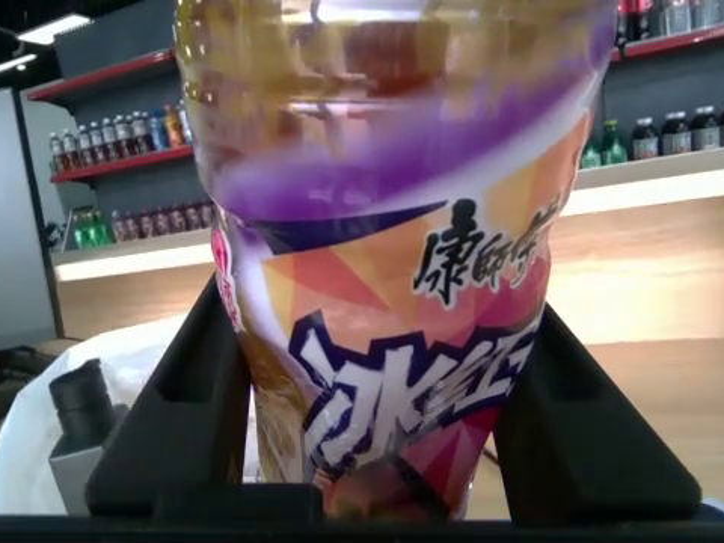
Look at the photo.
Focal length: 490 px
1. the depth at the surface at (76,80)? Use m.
2.074 m
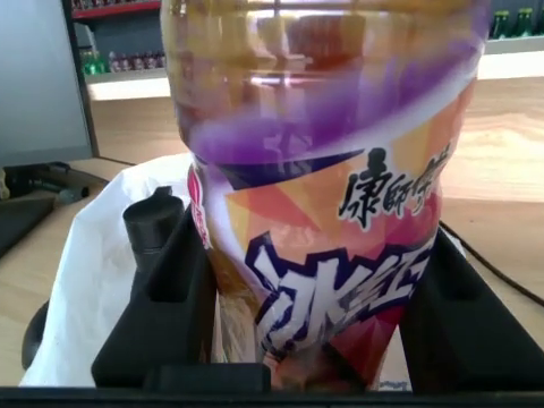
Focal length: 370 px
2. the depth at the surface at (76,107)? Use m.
0.463 m
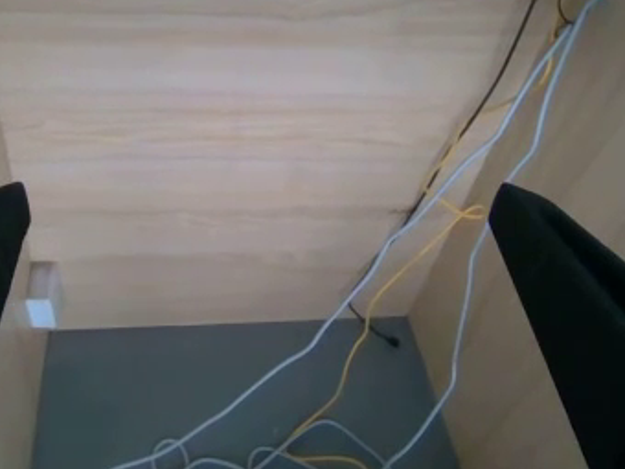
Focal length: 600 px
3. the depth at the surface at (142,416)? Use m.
1.083 m
